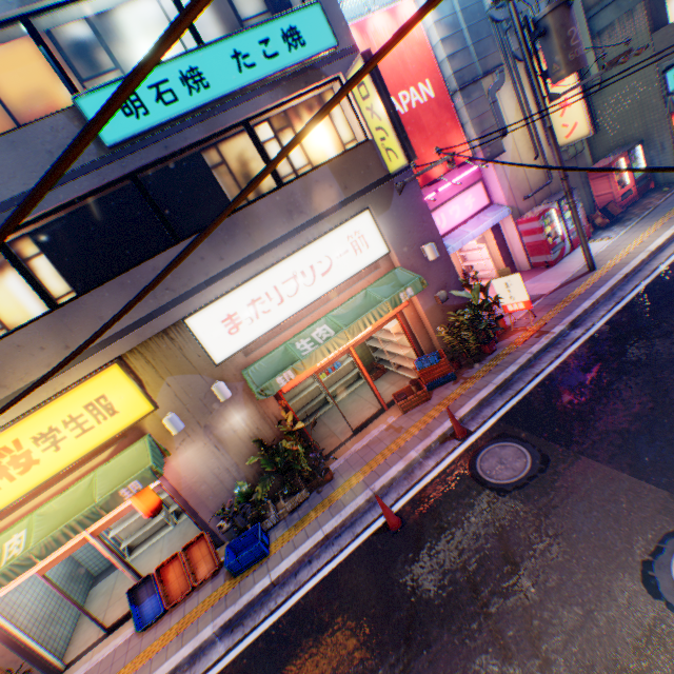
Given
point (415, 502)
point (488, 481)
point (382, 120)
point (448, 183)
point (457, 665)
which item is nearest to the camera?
point (457, 665)

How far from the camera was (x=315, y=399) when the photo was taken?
40.2 feet

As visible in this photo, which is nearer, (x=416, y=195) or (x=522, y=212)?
(x=416, y=195)

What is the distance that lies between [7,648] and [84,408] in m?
5.53

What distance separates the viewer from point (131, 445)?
7.70m

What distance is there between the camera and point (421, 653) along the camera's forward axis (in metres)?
4.84

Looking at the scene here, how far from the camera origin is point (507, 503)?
6070 mm

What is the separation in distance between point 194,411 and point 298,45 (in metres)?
8.86

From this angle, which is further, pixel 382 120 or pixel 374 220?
pixel 374 220

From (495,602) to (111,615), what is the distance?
946 centimetres

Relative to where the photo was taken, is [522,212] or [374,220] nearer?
[374,220]

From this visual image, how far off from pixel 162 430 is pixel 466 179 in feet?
42.5

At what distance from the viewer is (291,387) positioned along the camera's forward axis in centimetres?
889

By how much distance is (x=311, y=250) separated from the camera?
8555 millimetres

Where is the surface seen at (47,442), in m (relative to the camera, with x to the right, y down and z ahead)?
(-6.02, 2.21, 7.02)

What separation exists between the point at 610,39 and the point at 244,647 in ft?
72.3

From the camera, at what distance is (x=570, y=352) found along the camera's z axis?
28.2 ft

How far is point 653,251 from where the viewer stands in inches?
407

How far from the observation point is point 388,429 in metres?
9.38

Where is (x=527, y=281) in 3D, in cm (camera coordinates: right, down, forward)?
(723, -210, 1282)

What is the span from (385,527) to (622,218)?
48.8 ft

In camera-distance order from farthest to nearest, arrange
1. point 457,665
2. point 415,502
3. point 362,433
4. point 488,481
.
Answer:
1. point 362,433
2. point 415,502
3. point 488,481
4. point 457,665

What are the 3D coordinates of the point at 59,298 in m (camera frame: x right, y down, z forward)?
(-5.95, -0.82, 7.22)
